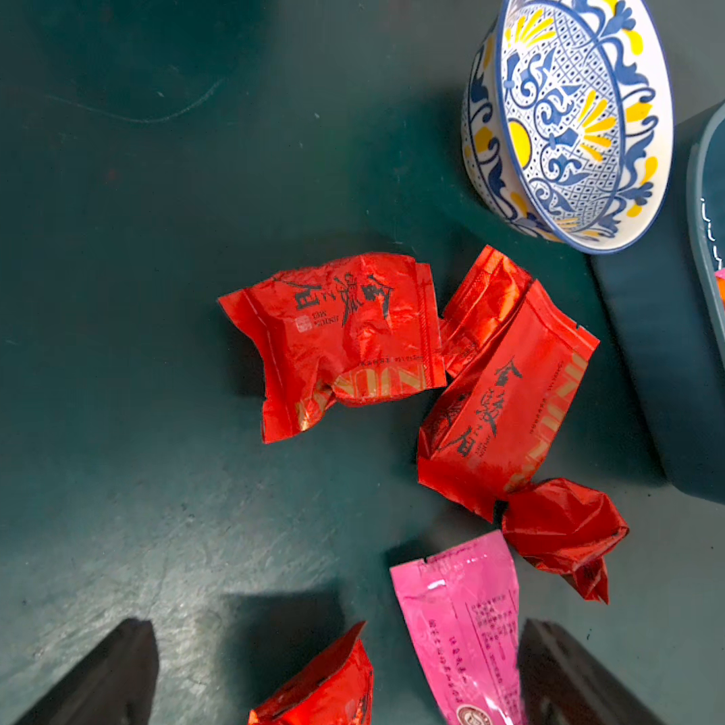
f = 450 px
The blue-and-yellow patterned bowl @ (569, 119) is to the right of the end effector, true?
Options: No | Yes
Yes
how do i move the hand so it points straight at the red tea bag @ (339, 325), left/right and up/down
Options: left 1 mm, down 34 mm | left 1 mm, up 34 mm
left 1 mm, up 34 mm
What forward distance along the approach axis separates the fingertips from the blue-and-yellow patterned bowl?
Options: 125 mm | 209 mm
209 mm
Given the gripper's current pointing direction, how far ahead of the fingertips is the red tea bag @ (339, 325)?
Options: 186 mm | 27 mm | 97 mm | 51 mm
97 mm
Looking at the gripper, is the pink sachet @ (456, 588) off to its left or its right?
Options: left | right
right
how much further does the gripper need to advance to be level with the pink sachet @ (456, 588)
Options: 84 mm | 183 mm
84 mm
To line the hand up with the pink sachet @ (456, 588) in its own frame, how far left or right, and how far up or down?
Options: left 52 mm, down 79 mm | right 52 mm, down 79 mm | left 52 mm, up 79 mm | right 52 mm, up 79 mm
right 52 mm, down 79 mm
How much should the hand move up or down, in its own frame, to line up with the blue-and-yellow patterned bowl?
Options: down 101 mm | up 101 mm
up 101 mm
